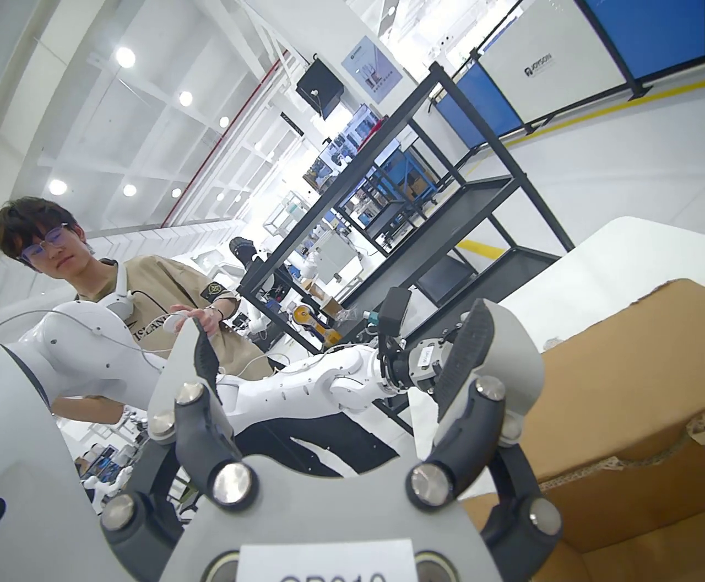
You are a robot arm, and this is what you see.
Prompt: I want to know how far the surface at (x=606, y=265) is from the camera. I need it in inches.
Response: That's 18.7 in.

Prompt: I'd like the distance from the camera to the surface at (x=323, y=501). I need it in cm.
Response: Somewhere near 6.6 cm.

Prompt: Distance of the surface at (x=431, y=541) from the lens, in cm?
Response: That's 6.2 cm.

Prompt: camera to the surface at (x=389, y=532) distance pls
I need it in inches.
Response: The camera is 2.5 in from the surface at (x=389, y=532).

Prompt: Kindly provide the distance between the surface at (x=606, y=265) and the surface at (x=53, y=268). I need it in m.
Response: Straight line: 1.330 m.

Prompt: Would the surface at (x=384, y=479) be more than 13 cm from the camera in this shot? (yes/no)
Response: No.

